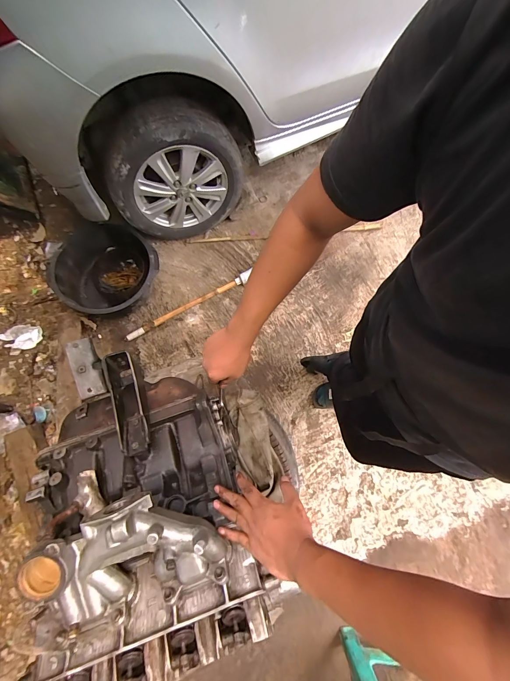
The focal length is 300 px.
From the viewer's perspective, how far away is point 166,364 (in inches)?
52.59

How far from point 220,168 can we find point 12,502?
1543 mm

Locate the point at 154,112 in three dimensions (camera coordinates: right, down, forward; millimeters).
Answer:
(-340, -768, 1000)

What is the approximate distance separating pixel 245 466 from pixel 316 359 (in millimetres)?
636

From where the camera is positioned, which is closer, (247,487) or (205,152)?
(247,487)

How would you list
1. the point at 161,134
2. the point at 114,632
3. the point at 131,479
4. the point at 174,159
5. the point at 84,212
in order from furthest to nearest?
the point at 84,212
the point at 174,159
the point at 161,134
the point at 131,479
the point at 114,632

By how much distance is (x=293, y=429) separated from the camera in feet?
4.09

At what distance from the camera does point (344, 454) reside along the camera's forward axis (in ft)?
3.95

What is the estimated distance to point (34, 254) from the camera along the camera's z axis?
1.47 meters

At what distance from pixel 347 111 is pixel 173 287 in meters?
1.04

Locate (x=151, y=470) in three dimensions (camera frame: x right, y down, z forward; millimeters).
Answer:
(-188, 235, 536)

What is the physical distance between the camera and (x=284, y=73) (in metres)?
1.25

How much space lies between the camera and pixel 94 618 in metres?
0.39

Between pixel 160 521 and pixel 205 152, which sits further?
pixel 205 152

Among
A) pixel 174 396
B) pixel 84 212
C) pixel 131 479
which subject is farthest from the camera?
pixel 84 212

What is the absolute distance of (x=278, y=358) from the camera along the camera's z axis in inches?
52.49

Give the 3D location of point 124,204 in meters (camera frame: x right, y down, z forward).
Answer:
(-0.531, -0.552, 1.206)

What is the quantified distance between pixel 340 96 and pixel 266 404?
48.88 inches

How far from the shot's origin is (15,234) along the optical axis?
58.03 inches

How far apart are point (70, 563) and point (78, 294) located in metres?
1.22

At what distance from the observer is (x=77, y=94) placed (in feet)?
2.74

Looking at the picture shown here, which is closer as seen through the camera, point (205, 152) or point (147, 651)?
point (147, 651)

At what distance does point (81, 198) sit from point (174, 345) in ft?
2.26
